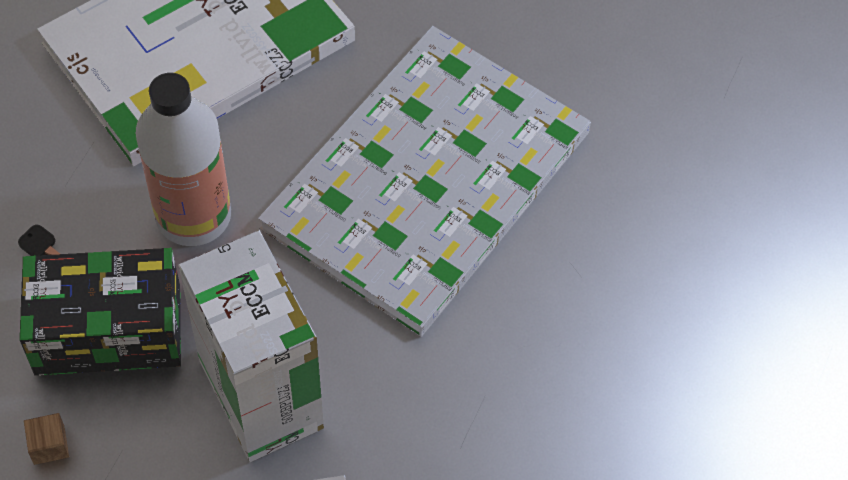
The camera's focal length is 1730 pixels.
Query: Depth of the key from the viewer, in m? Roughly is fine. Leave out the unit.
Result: 1.4
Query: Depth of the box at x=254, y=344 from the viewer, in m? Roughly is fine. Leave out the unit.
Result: 1.2
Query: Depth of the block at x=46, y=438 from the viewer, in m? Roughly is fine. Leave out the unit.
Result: 1.3
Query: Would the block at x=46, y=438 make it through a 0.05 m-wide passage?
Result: yes
